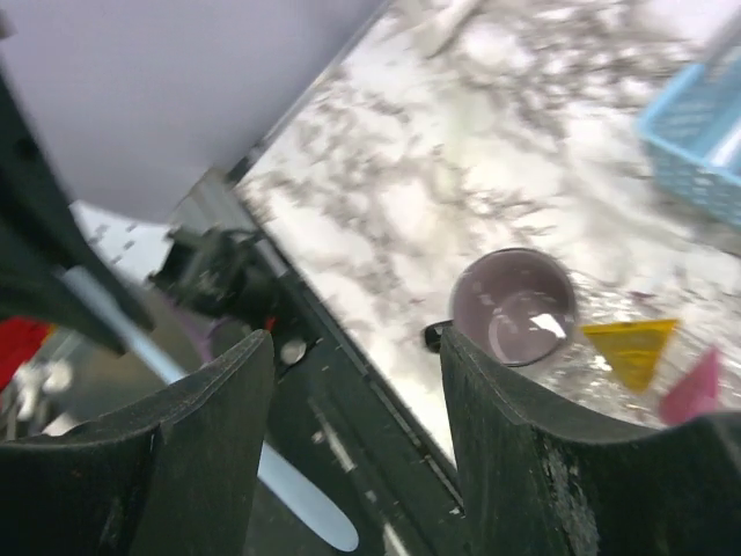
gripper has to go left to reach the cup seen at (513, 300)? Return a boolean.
False

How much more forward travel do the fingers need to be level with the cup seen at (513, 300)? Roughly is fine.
16 centimetres.

